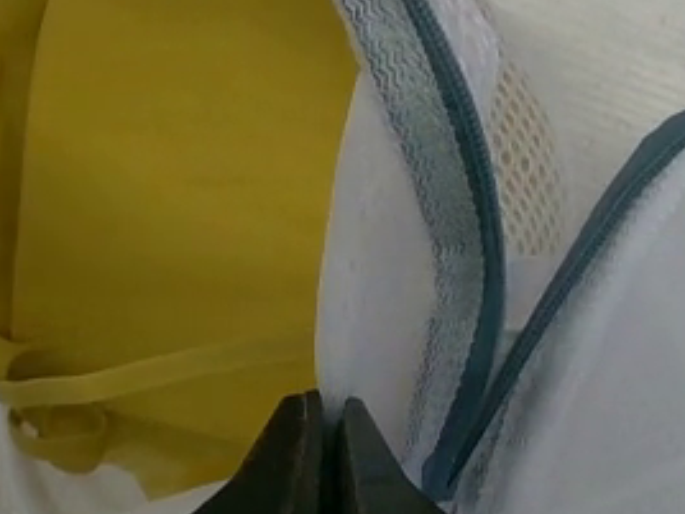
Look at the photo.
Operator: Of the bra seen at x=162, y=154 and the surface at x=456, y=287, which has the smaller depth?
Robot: the surface at x=456, y=287
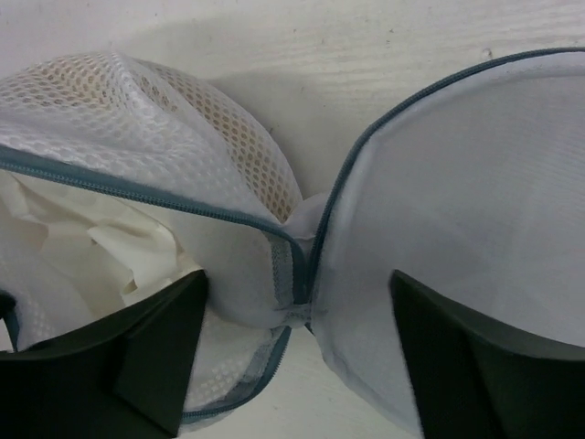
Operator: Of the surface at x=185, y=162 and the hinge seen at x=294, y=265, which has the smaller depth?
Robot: the surface at x=185, y=162
